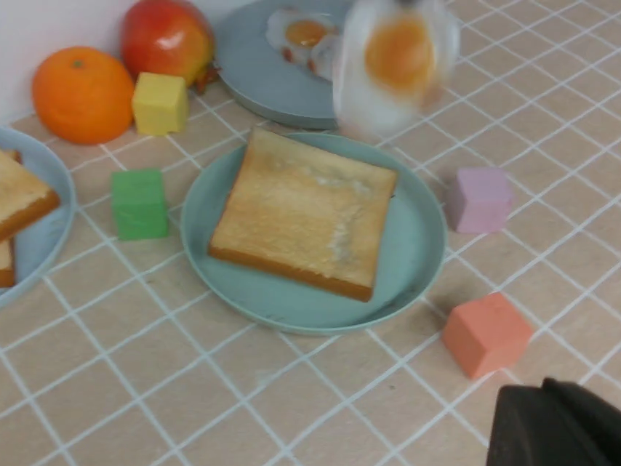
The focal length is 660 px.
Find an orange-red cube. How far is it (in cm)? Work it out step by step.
Location: (486, 333)
Edge pixels: (454, 357), (517, 311)
Apparent span = sqrt((517 - 454)**2 + (357 - 311)**2) = 78 px
Physical span ~ 4.7 cm
Distance = focal length * physical span / apparent span = 660 * 4.7 / 78 = 39.8 cm
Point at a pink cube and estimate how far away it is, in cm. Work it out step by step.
Location: (479, 195)
Edge pixels: (446, 200), (513, 200)
Apparent span = 513 - 446 = 67 px
Physical span ~ 4.8 cm
Distance = focal length * physical span / apparent span = 660 * 4.8 / 67 = 47.3 cm
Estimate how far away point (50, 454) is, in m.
0.35
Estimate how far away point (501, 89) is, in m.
0.63
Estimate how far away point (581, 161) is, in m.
0.57
